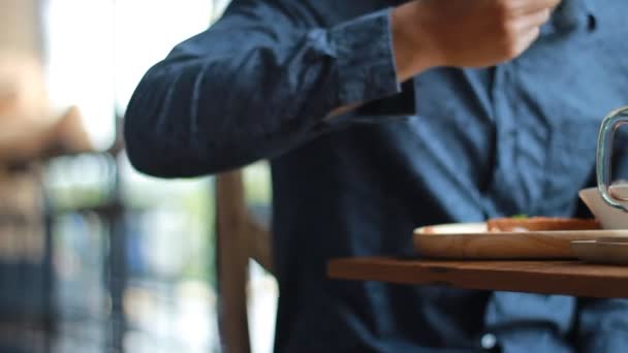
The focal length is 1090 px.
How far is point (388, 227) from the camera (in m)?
1.391
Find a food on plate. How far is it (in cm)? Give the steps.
Pixel: (540, 224)
Endpoints: (487, 224), (599, 223)
Size in pixels = sqrt((599 - 487)**2 + (224 - 223)**2) = 112 px
Real size ~ 11.0 cm
Depth = focal length * real size / size in pixels = 1090 * 11.0 / 112 = 107.1 cm
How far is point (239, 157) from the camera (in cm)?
125.1
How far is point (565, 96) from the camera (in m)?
1.360
